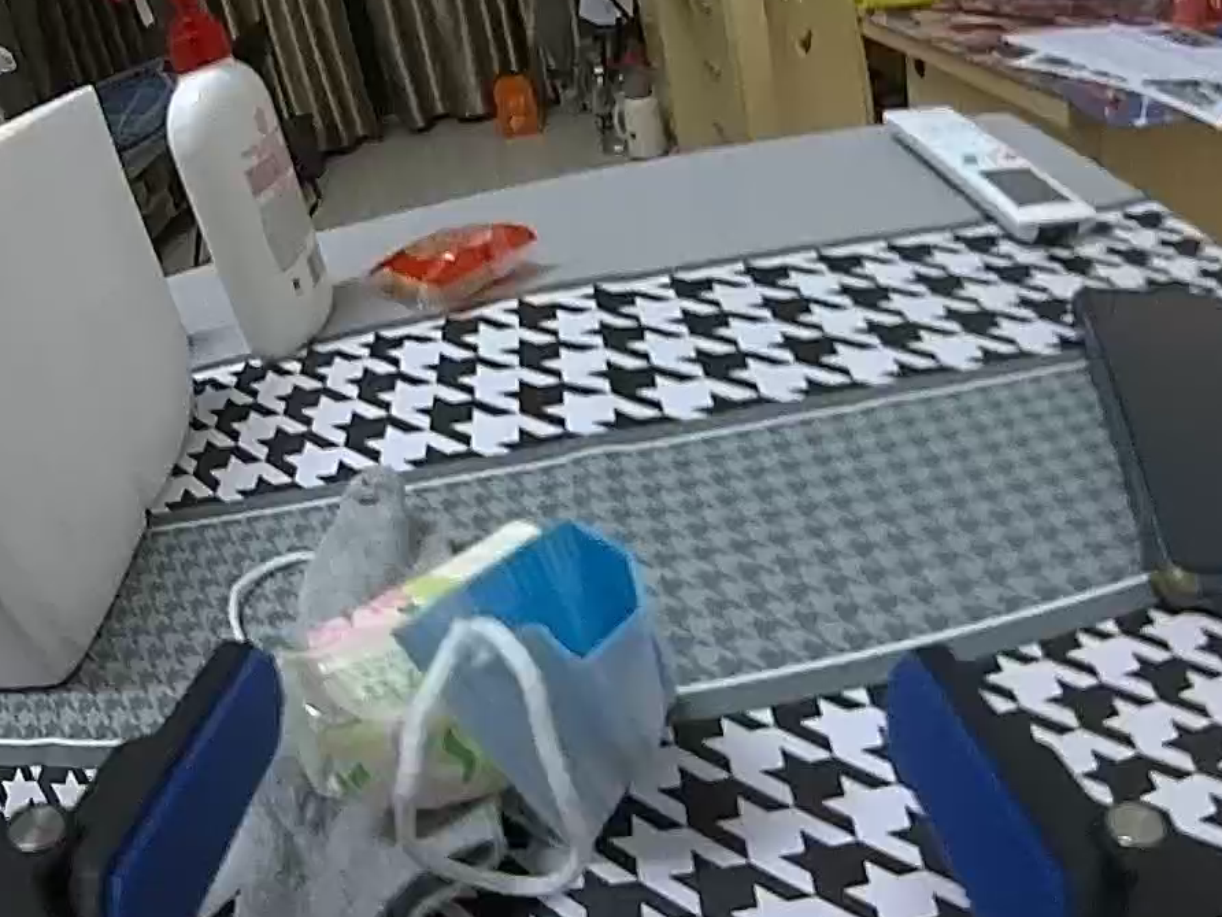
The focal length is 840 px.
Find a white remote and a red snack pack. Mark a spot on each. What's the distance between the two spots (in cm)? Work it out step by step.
White remote: at (1003, 182), depth ≈ 37.7 cm
Red snack pack: at (440, 270), depth ≈ 39.8 cm
Offset in the image plane ≈ 28.6 cm
Depth offset = 39.8 - 37.7 = 2.1 cm
Total distance = √(offset in the image plane² + depth offset²) = √(28.6² + 2.1²) = 28.7 cm
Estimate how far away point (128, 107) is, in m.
2.958
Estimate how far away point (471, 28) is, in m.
3.457
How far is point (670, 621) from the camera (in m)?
0.225
